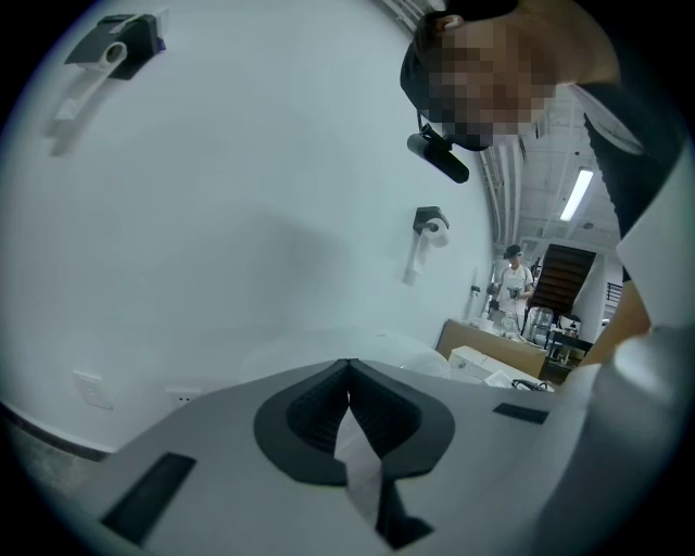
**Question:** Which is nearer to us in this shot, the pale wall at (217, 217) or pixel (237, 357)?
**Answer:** the pale wall at (217, 217)

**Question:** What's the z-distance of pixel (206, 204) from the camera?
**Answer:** approximately 230 mm

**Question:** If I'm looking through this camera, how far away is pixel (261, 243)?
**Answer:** approximately 309 mm

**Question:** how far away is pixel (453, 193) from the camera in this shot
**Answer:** approximately 908 mm

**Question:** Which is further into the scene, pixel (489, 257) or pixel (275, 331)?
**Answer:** pixel (489, 257)

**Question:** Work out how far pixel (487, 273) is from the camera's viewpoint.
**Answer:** approximately 2749 mm

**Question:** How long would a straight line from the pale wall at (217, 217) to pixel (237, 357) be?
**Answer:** approximately 297 mm

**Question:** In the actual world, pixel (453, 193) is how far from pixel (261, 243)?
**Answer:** approximately 1177 mm

